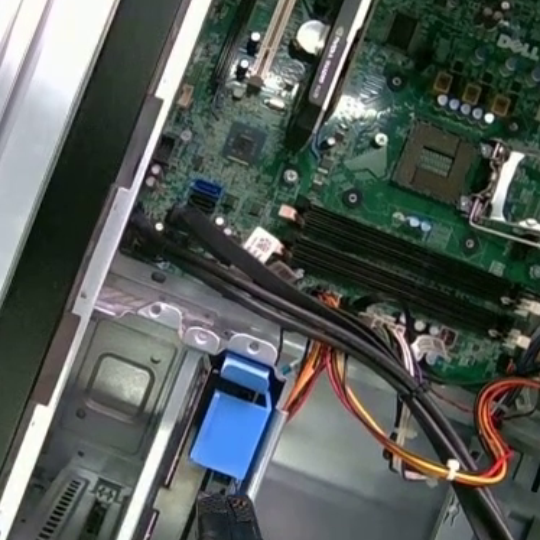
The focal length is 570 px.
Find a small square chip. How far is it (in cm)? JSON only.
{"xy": [243, 146], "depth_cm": 33.7}
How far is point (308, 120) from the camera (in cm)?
27.1
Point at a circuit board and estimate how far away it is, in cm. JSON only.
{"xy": [458, 64], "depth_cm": 33.7}
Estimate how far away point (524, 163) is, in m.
0.337
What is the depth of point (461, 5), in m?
0.339
